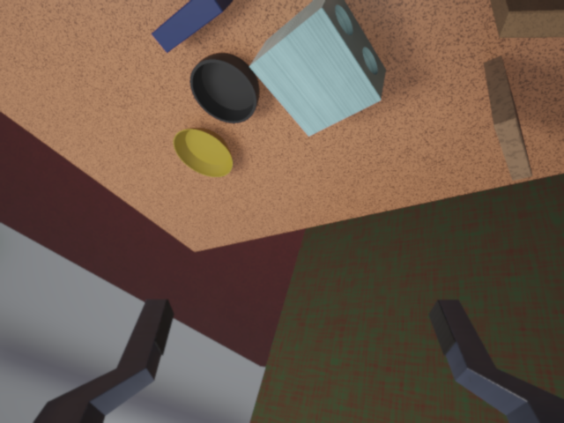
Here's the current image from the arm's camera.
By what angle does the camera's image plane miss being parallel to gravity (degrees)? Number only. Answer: 35
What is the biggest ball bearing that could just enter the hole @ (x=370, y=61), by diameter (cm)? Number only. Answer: 2.2
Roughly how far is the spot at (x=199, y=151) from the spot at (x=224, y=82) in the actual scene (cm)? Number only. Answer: 11.5
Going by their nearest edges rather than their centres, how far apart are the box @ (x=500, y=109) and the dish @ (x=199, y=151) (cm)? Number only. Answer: 25.3
